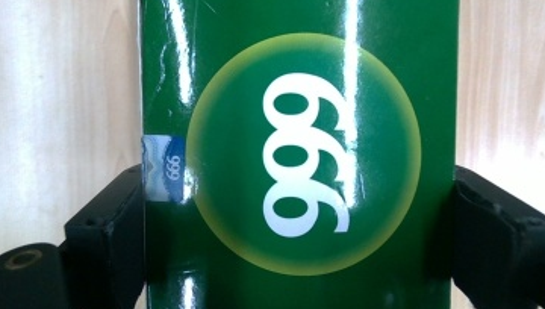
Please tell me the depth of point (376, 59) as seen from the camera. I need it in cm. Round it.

Approximately 7 centimetres.

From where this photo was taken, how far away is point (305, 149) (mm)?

Approximately 66 millimetres.

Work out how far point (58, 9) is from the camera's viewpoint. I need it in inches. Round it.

Approximately 11 inches.

